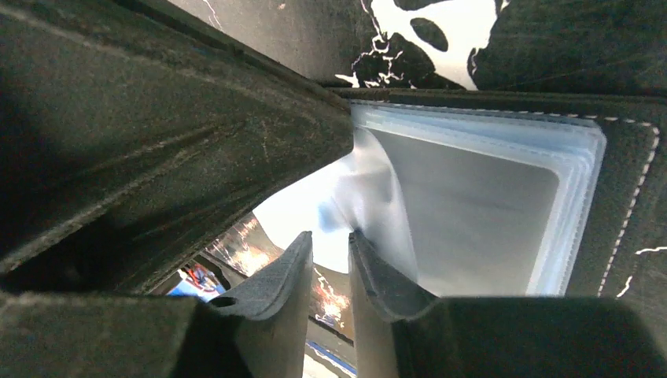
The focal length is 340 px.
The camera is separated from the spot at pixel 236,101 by 0.07 m.
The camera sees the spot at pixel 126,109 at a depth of 0.06 m.
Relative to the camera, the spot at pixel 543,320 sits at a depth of 0.03 m.
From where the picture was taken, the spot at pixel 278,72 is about 0.08 m away.
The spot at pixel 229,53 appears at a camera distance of 0.07 m.
